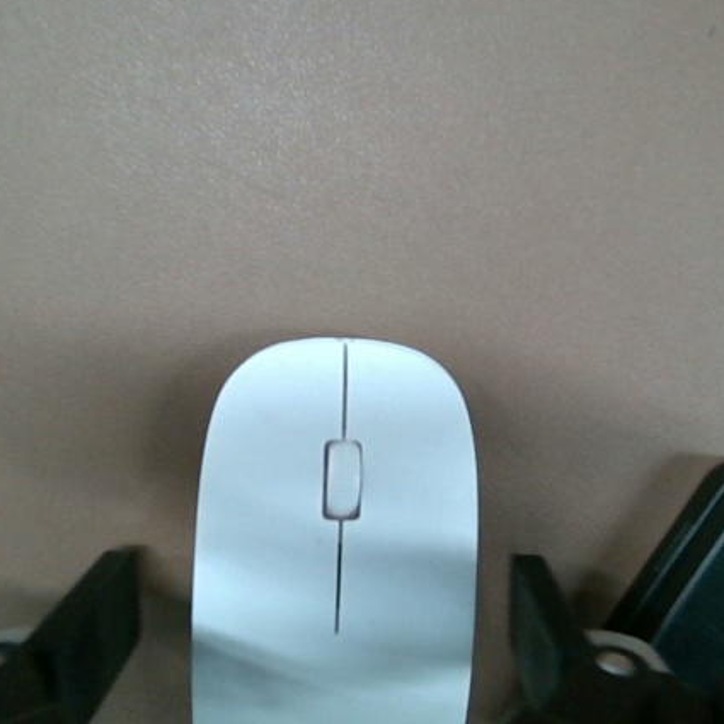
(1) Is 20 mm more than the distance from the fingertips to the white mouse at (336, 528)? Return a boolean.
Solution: false
